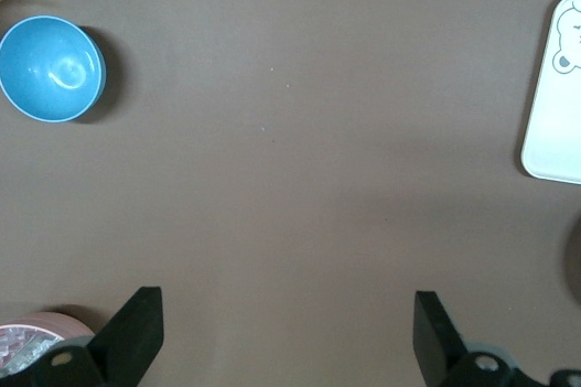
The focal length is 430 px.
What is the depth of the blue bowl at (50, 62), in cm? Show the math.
True span: about 13.4 cm
Edges: (14, 104), (84, 33)
Span in pixels = sqrt((84 - 14)^2 + (104 - 33)^2) = 100 px
Depth = focal length * true span / span in pixels = 430 * 13.4 / 100 = 57.6 cm
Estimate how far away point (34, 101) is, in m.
0.57
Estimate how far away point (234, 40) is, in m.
0.59
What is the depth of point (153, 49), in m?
0.59
